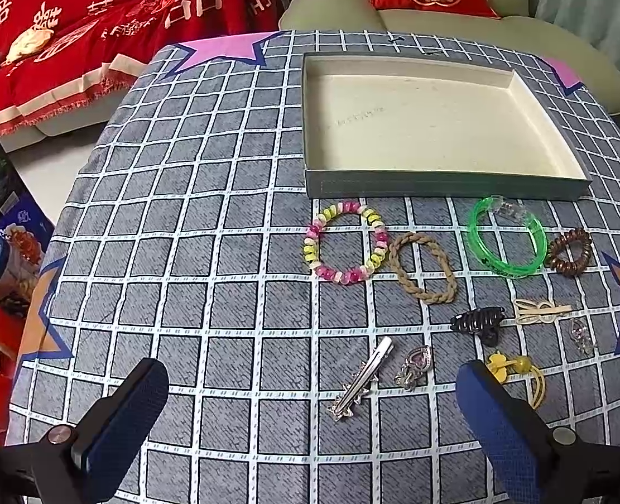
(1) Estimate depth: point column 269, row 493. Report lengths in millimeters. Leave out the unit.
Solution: 176
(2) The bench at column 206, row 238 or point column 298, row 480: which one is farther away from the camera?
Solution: bench at column 206, row 238
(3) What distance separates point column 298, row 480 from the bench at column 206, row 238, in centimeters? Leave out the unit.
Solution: 19.5
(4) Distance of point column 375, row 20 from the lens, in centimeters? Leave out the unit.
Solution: 70.0
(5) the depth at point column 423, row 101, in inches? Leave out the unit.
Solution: 14.1
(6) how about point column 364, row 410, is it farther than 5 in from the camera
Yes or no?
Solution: Yes.
